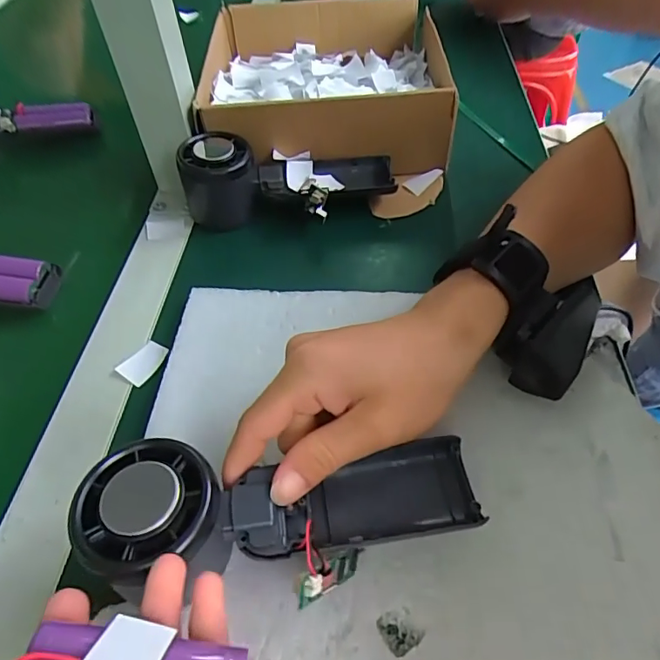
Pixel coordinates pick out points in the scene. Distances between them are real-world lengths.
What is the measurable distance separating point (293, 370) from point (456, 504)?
3.71 inches

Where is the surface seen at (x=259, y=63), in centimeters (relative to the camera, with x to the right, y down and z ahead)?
(-7.0, -26.8, 49.9)

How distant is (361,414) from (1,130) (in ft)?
1.548

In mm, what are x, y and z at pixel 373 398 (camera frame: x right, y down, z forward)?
(19, 30, 217)

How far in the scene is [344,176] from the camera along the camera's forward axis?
40.6 centimetres

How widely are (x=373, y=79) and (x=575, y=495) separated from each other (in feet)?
1.187

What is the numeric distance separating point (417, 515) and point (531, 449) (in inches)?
3.08

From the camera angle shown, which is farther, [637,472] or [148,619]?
[637,472]

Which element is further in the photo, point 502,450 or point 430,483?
point 502,450

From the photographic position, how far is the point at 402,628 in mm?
219

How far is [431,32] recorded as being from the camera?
0.505 metres

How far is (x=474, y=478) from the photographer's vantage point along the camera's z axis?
24.9 cm

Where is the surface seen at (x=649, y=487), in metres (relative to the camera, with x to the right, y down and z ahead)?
(0.158, 0.078, 0.245)

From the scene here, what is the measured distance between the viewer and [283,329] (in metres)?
0.316

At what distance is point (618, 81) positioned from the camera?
225.8 cm

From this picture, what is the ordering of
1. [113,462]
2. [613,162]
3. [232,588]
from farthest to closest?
1. [613,162]
2. [232,588]
3. [113,462]

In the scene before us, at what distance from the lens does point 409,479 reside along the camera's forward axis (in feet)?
0.756

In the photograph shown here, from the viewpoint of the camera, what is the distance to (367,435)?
218mm

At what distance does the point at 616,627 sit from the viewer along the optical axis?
0.209 m

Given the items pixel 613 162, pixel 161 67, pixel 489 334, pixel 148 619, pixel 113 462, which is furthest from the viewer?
pixel 161 67

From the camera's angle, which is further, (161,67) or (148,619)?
(161,67)

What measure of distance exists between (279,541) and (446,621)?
8.2 centimetres

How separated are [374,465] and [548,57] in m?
1.377
